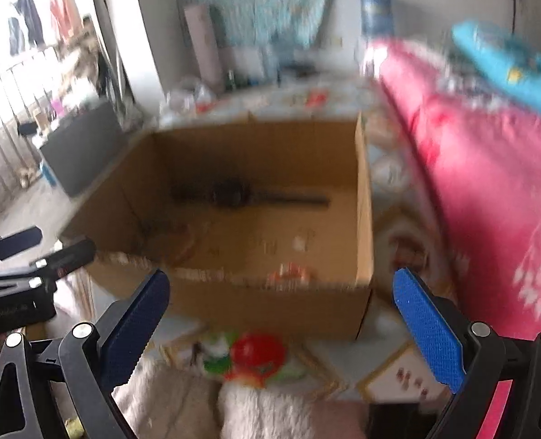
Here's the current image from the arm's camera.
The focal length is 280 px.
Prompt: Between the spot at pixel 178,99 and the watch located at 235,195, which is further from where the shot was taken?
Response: The spot at pixel 178,99

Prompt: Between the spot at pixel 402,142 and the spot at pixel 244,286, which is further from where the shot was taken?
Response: The spot at pixel 402,142

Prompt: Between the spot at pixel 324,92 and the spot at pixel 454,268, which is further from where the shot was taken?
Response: The spot at pixel 324,92

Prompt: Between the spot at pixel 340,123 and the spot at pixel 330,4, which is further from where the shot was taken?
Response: The spot at pixel 330,4

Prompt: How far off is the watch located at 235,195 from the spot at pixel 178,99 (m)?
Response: Approx. 1.617 meters

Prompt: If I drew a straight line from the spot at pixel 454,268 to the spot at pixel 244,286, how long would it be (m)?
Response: Approx. 0.277 meters

